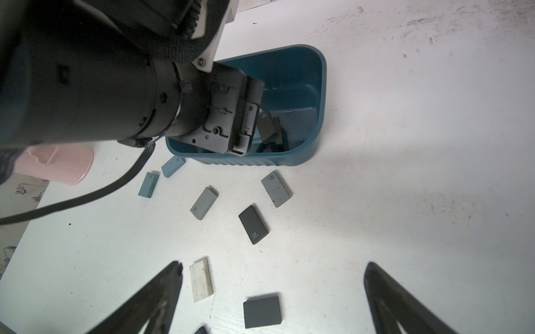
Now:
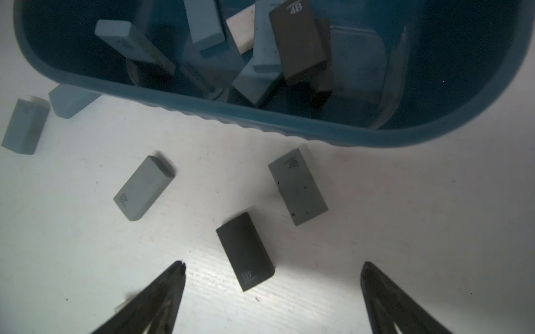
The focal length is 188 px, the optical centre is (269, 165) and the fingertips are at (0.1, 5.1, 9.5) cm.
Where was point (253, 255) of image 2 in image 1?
[256, 223]
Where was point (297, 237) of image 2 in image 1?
[278, 214]
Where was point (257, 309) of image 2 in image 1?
[261, 257]
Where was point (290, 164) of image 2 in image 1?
[270, 178]
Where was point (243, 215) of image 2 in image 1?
[250, 206]
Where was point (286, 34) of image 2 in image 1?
[261, 125]
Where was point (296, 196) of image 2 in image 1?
[274, 192]
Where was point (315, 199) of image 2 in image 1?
[283, 192]
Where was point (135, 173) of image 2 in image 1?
[200, 196]
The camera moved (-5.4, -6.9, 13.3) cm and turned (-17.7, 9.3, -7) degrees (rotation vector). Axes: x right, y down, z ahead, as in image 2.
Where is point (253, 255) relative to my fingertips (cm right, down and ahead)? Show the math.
Same point in image 1: (256, 223)
Lens distortion: small
With the camera's turn undone = (256, 223) rotated by (17.7, -9.3, 7) degrees = (222, 160)
Disparity in y = 160 - 255 = -95 px
Pixels from centre = 160 - 165 = -5 px
Depth = (focal length * move down - pixels from centre * move ahead) / disparity = (188 * (-6.9) - (-5) * 13.3) / (-95) = (-1297.2 - (-66.5)) / (-95) = -1230.7 / (-95) = 13.0 cm
Right of the camera ~ -1.1 cm
Down from the camera ~ 5.8 cm
From the fingertips = (right, down, depth) - fingertips = (-1.1, 5.8, 13.0) - (0.1, 5.1, 9.5) = (-1.2, 0.7, 3.5) cm
Between the fingers? no
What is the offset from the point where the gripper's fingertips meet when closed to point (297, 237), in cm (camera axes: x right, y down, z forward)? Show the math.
Same point in image 1: (278, 214)
Lens distortion: small
With the camera's turn undone = (278, 214) rotated by (17.7, -9.3, 7) degrees = (245, 154)
Disparity in y = 154 - 237 = -83 px
Pixels from centre = 154 - 165 = -11 px
Depth = (focal length * move down - pixels from centre * move ahead) / disparity = (188 * (-6.9) - (-11) * 13.3) / (-83) = (-1297.2 - (-146.3)) / (-83) = -1150.9 / (-83) = 13.9 cm
Right of the camera ~ 2.1 cm
Down from the camera ~ 5.0 cm
From the fingertips = (right, down, depth) - fingertips = (2.1, 5.0, 13.9) - (0.1, 5.1, 9.5) = (2.0, -0.1, 4.4) cm
Between the fingers? no
